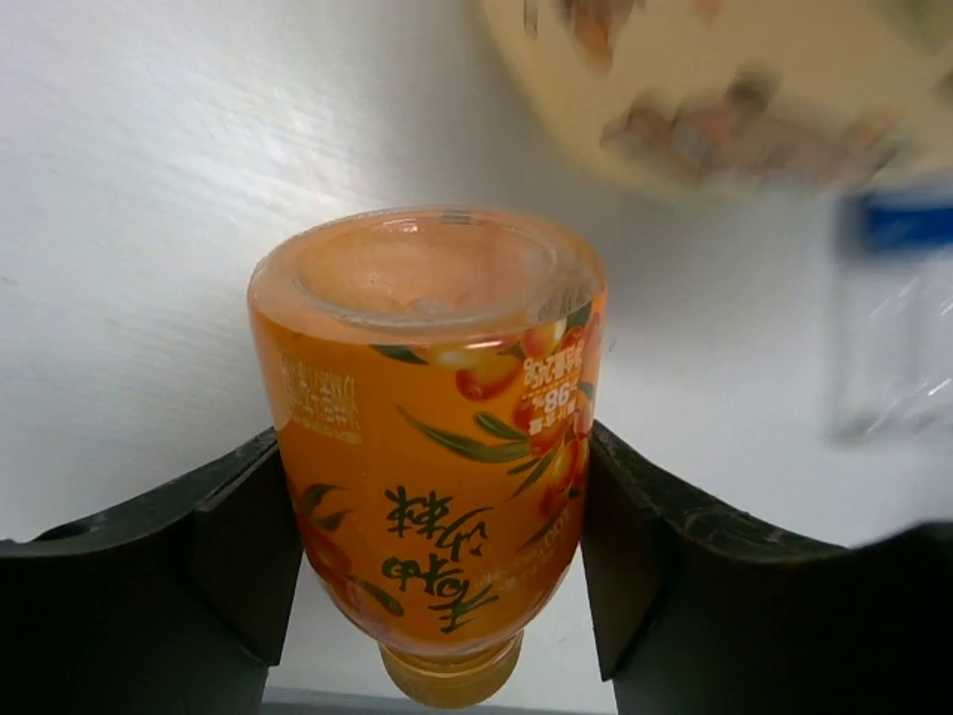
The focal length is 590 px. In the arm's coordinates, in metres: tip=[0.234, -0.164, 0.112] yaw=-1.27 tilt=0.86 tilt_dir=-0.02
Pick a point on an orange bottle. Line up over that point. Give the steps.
Orange bottle: pixel (457, 461)
Spot straight below the gripper: (444, 428)
Error right in the image ≈ -0.016 m (as if seen from straight overhead; perspective puts the point's pixel right of the landing spot)
Error up in the image ≈ 0.006 m (as if seen from straight overhead; perspective puts the point's pixel below the landing spot)
Image right, in the arm's axes = (cos(yaw), sin(yaw)) = (cos(-1.27), sin(-1.27)) = (0.296, -0.955)
Image up, in the arm's axes = (-sin(yaw), cos(yaw)) = (0.955, 0.296)
Move = error right × image right + error up × image up = -0.016 × (0.296, -0.955) + 0.006 × (0.955, 0.296) = (0.001, 0.017) m
Target = tip + move = (0.234, -0.164) + (0.001, 0.017) = (0.235, -0.147) m
Length of the move = √(0.001² + 0.017²) = 0.017 m
Lined up already (within 0.02 m)? 0.017 < 0.02, so yes
